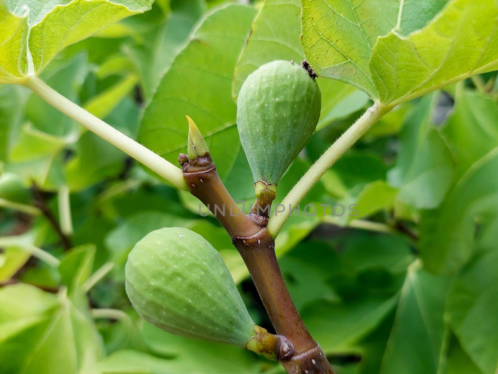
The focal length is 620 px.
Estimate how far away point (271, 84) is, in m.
0.183
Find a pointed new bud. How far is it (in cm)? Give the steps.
Position in the image: (195, 141)
Endpoints: (186, 114), (198, 156)
Size in the image = sqrt((198 - 186)^2 + (156 - 114)^2) = 44 px
Actual size: about 1.3 cm
Distance = focal length * actual size / size in the image = 620 * 1.3 / 44 = 18.3 cm
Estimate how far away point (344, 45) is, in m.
0.190
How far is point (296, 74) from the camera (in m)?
0.183
